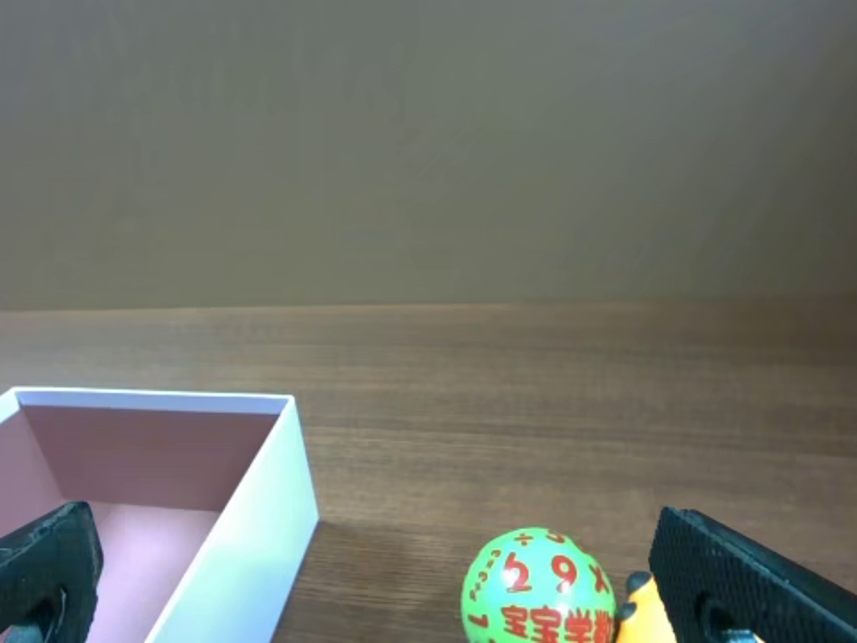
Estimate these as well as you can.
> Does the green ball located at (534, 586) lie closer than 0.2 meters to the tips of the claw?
Yes.
